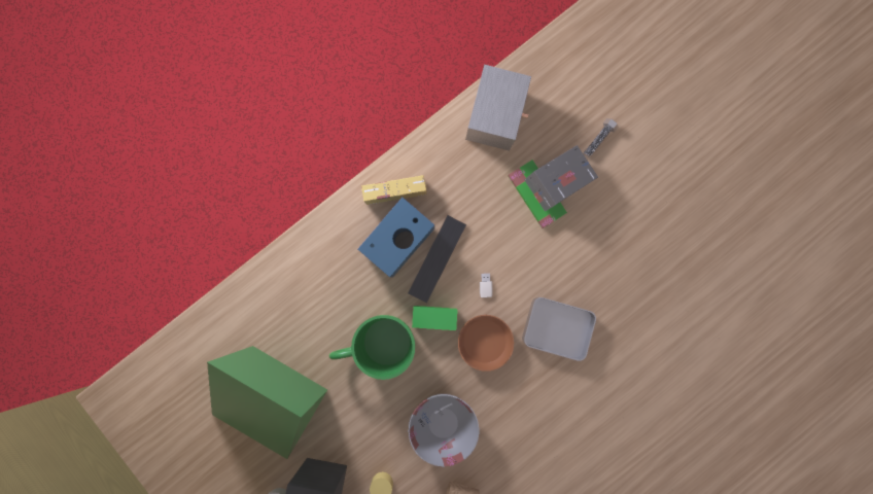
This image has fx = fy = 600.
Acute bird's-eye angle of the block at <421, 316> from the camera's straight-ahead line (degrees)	89 deg
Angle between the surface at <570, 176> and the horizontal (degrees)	14 deg
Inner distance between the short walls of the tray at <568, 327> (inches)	3 in
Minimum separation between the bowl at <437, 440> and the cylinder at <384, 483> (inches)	2 in
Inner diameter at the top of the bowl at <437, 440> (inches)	4 in
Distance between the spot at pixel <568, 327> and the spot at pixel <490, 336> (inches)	4 in
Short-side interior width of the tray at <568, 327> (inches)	3 in
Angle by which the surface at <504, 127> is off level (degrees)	0 deg
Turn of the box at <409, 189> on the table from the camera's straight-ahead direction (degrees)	76 deg
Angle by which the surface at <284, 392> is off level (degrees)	90 deg
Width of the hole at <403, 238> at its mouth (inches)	1 in
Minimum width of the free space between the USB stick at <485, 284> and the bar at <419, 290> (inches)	2 in
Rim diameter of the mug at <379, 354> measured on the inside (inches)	3 in
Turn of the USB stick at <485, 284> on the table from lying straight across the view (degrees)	89 deg
